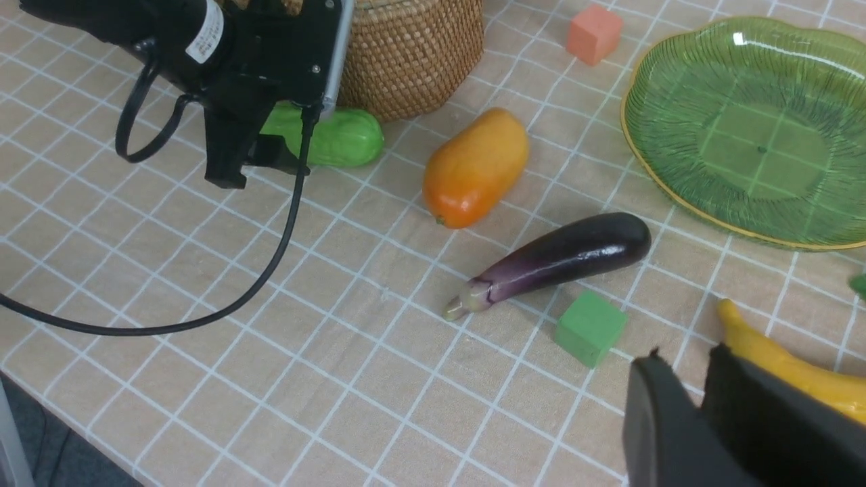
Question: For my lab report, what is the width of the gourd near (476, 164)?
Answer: Approximately 6.4 cm

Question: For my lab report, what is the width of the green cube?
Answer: Approximately 3.8 cm

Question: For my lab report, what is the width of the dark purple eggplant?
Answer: Approximately 3.6 cm

